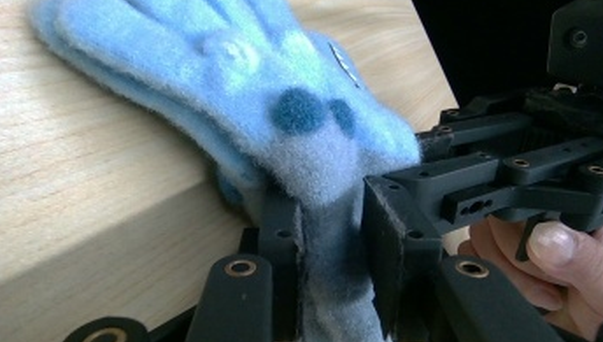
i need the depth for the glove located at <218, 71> 0.083 m or so.
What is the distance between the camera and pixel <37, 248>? Maybe 0.071 m.
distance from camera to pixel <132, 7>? Its depth is about 0.084 m.
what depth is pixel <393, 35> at It's about 0.297 m away.
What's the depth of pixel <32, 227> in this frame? That's 0.071 m.
